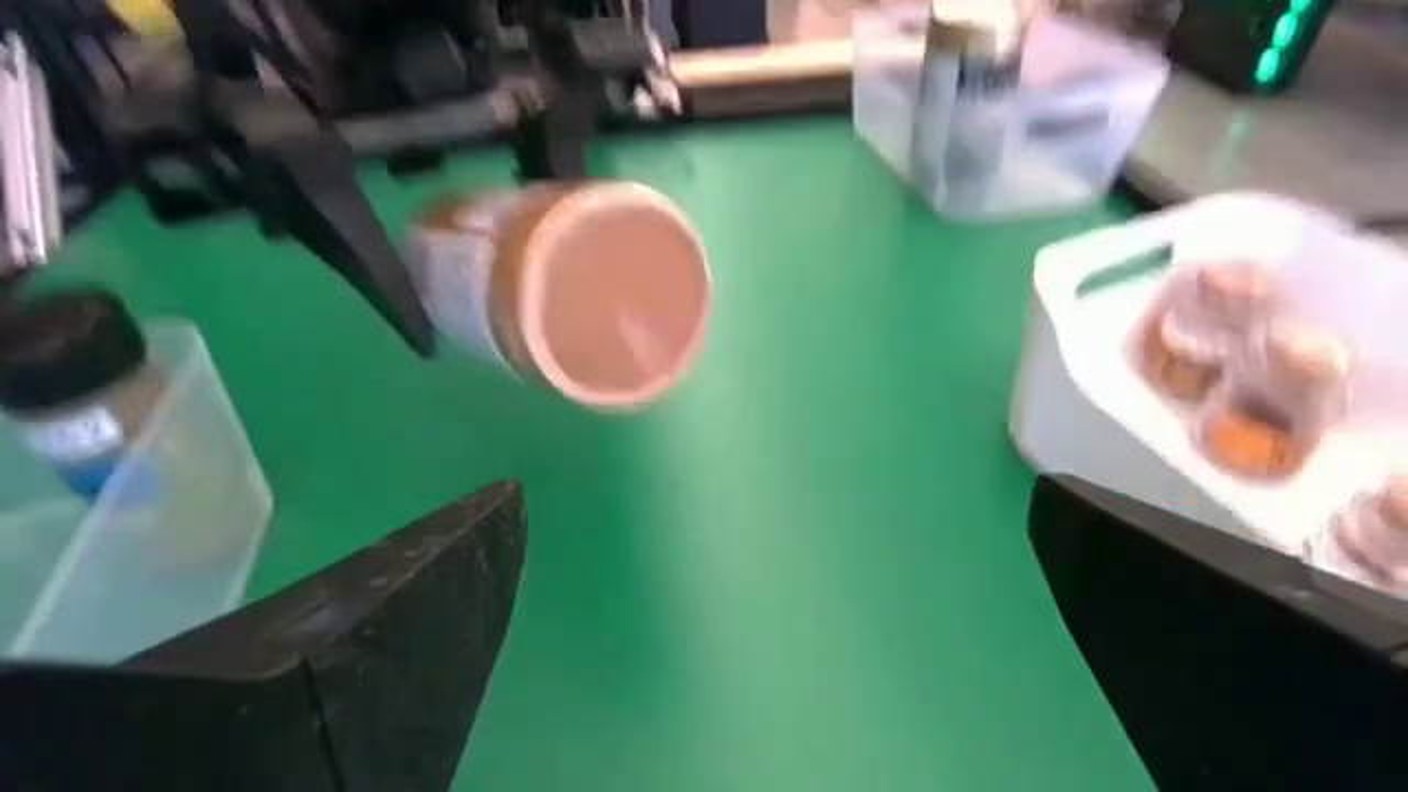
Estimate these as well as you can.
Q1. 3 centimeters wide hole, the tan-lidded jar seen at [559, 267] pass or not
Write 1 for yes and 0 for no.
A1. 0

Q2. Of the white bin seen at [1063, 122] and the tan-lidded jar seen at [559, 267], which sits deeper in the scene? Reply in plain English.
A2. It's the white bin.

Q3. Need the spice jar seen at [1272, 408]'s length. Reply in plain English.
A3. 6.1 centimeters or so.

